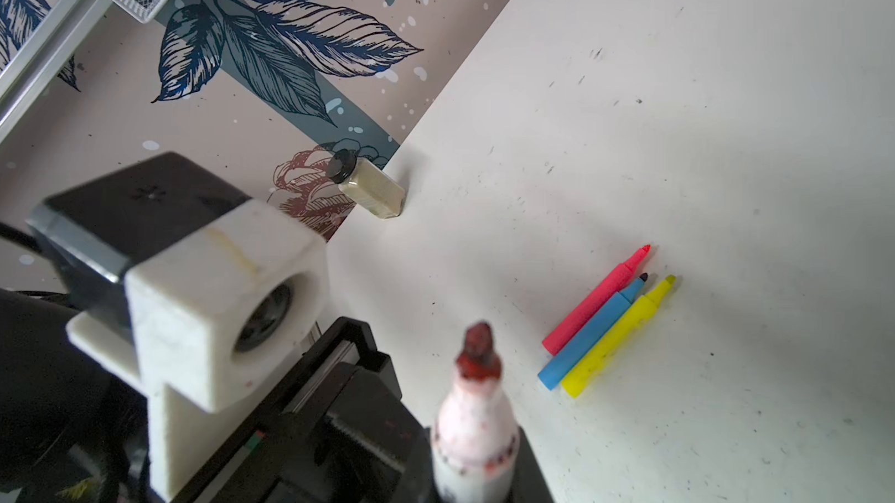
The yellow marker at [618, 338] lies roughly 0.229 m from the fingertips.
Lining my fingers up with the pink marker at [594, 301] takes a sideways move of 0.105 m to the right.
